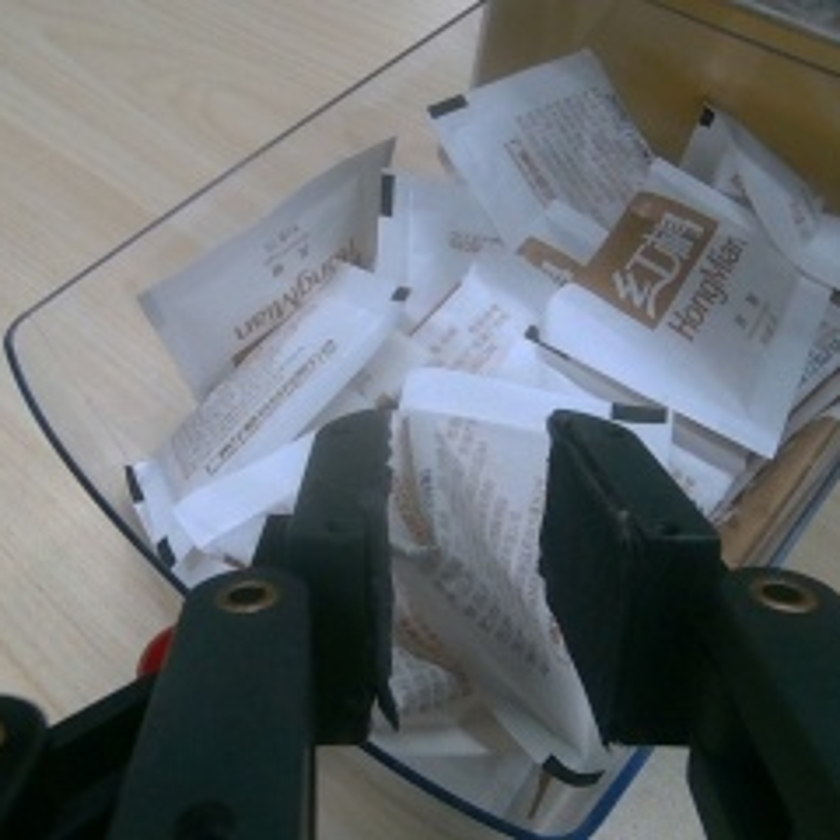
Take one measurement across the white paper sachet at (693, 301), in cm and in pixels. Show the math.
True size ≈ 4.8 cm
Endpoints: (598, 249), (804, 361)
Apparent size = √((804 - 598)² + (361 - 249)²) = 234 px
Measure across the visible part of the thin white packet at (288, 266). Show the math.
True size ≈ 5.6 cm
Endpoints: (170, 345), (380, 206)
Apparent size = √((380 - 170)² + (345 - 206)²) = 252 px
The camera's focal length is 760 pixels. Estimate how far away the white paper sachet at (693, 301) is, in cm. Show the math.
Distance from the camera = focal length · true size / apparent size = 760 · 4.8 / 234 = 15.6 cm
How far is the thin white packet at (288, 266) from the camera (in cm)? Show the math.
Distance from the camera = focal length · true size / apparent size = 760 · 5.6 / 252 = 16.9 cm
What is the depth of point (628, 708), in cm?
7.5
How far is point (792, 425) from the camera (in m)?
0.141
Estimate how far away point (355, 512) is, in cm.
7.6
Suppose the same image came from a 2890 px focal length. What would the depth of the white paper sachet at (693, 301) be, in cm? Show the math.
Distance from the camera = focal length · true size / apparent size = 2890 · 4.8 / 234 = 59.3 cm
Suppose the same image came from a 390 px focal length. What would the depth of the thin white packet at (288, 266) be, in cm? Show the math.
Distance from the camera = focal length · true size / apparent size = 390 · 5.6 / 252 = 8.7 cm
